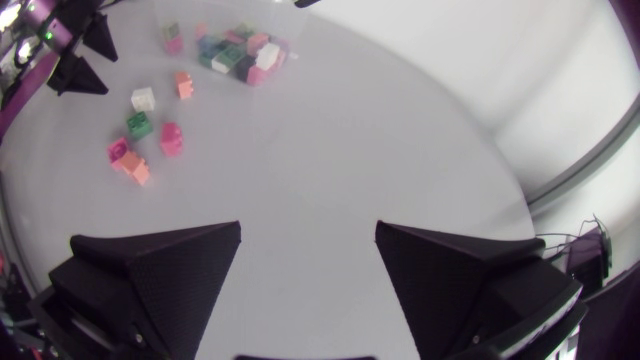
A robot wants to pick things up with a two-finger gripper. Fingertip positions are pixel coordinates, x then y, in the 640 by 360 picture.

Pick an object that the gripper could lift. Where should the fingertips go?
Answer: [[167, 83], [203, 96]]

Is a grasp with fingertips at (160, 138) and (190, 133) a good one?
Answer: Yes

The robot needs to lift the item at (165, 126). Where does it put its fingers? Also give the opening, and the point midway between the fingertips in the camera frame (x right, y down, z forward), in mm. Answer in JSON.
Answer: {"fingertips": [[158, 146], [190, 141]], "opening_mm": 46, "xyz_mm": [-178, -32, 257]}

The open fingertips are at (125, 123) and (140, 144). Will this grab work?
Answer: Yes

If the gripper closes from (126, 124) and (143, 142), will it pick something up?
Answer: Yes

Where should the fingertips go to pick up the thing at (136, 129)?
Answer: [[124, 136], [156, 119]]

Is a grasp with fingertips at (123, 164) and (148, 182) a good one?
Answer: Yes

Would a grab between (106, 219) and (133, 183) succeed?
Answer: No

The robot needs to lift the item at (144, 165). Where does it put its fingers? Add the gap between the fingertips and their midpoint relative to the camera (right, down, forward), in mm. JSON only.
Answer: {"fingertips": [[126, 185], [147, 156]], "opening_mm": 47, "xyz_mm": [-218, 3, 225]}

